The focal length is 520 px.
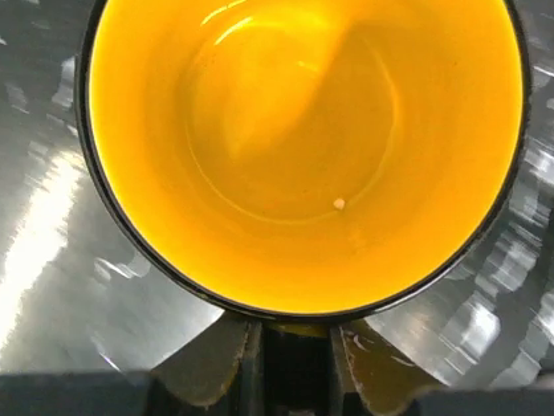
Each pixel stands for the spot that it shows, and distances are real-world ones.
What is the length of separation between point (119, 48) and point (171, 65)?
0.085ft

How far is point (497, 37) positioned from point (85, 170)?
0.187 metres

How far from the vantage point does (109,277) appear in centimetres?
24.4

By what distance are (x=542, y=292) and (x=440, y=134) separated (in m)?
0.220

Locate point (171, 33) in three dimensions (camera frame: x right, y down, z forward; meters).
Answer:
(-0.024, -0.041, 0.123)

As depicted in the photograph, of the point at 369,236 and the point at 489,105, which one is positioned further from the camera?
the point at 369,236

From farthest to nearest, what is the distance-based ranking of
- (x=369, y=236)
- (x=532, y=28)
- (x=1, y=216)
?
(x=532, y=28) > (x=1, y=216) > (x=369, y=236)

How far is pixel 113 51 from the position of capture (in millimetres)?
103

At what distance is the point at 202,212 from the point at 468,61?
0.238ft

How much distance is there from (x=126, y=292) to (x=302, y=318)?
160 millimetres

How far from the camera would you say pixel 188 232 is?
119mm

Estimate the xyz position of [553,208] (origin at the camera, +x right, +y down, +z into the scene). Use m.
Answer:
(0.160, 0.000, 0.288)

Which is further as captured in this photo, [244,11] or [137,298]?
[137,298]

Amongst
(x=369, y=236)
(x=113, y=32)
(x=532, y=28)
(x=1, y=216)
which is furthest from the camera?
(x=532, y=28)

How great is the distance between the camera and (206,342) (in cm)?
9.4

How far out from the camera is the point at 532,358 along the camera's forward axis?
0.986ft

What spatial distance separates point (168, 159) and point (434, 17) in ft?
0.232

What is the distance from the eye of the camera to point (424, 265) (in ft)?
0.352

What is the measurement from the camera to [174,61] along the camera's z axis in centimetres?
13.1

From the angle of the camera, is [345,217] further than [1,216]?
No

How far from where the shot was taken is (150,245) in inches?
3.99

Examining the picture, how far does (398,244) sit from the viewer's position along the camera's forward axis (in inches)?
4.70

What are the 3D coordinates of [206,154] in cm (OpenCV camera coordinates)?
(-2.0, -1.5, 14.6)
